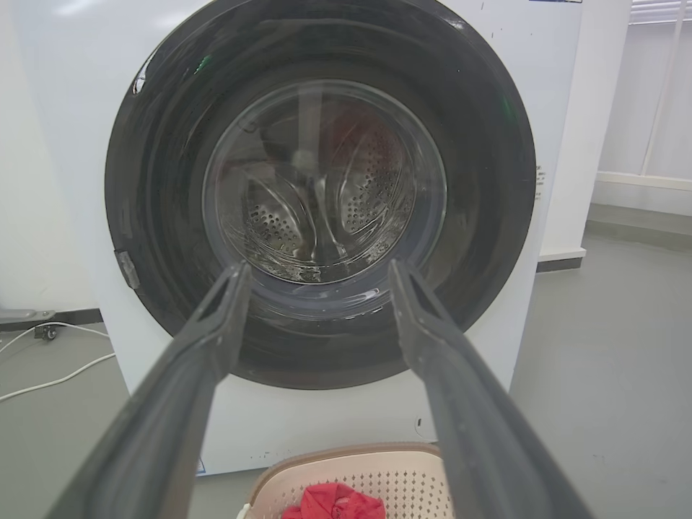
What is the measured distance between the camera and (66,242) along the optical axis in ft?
3.108

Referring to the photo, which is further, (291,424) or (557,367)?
(557,367)

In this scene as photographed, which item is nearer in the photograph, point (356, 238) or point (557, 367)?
point (356, 238)

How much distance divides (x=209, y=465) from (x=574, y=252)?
1.285 metres

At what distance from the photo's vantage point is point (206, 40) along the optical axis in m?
0.315

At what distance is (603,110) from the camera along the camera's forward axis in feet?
3.491

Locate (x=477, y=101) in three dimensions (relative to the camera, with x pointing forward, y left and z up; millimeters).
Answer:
(374, -138, 167)

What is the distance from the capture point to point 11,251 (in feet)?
3.075

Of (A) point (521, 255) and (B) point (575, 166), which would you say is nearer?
(A) point (521, 255)

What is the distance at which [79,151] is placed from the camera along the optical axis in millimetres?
361

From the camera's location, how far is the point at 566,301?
3.639 ft

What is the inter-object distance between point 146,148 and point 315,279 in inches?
11.03

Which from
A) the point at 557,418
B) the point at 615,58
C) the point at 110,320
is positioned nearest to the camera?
the point at 110,320

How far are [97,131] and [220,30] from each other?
0.173 meters

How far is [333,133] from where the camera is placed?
1.420 ft

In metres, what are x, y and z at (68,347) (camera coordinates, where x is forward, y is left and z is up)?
(0.981, 0.803, -0.256)

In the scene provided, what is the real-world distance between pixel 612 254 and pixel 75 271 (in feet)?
6.051

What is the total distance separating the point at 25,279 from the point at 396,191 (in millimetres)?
1140

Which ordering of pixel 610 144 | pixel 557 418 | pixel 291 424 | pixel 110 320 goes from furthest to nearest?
pixel 610 144 → pixel 557 418 → pixel 291 424 → pixel 110 320

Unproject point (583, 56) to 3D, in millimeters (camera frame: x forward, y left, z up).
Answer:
(981, -663, 567)

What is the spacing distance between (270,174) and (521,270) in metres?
0.376

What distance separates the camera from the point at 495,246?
17.83 inches

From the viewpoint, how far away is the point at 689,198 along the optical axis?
60.60 inches
